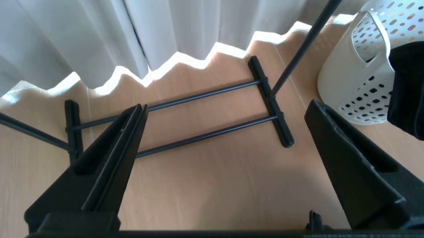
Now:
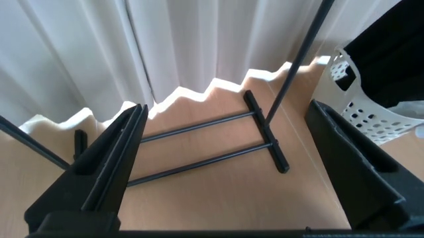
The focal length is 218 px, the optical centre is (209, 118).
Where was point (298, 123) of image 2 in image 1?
[306, 94]
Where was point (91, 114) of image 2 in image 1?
[80, 79]
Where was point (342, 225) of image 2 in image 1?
hidden
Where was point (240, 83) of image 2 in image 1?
[245, 48]
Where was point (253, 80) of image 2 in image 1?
[259, 44]
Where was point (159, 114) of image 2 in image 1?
[155, 82]
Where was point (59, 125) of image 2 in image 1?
[48, 92]
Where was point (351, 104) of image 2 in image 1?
[371, 78]
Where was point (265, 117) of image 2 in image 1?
[271, 87]
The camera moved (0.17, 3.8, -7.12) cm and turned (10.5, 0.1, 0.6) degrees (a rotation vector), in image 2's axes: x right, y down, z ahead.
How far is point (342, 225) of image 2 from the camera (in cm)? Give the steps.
Same point in image 1: hidden, so can't triangulate
Depth ≈ 75.3 cm
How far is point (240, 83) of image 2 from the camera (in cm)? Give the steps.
Same point in image 1: (245, 48)
Lens distortion: small
Corrected for the turn = (245, 48) rotated by (-10.5, -0.1, -0.6) degrees = (243, 90)
Disparity in y = 90 − 83 = 7 px, too small to triangulate
Depth ≈ 105.6 cm
